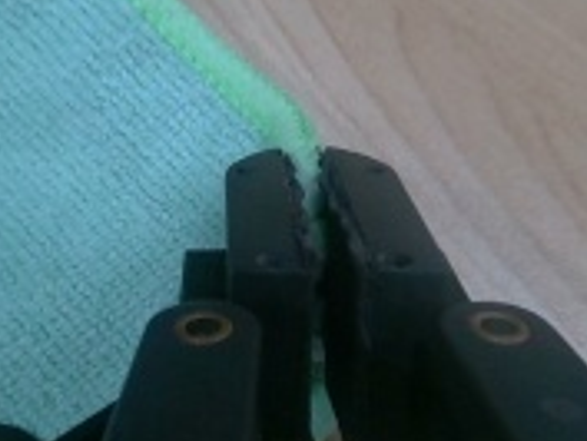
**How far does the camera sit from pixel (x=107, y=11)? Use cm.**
11.7 centimeters.

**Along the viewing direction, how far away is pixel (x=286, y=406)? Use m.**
0.076 meters.

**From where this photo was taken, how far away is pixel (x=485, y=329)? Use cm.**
7.1 centimeters.

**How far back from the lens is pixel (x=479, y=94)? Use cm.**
12.9 centimeters.

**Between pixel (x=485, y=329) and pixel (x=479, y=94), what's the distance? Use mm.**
68 millimeters.

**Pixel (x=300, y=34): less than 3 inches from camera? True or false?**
False.

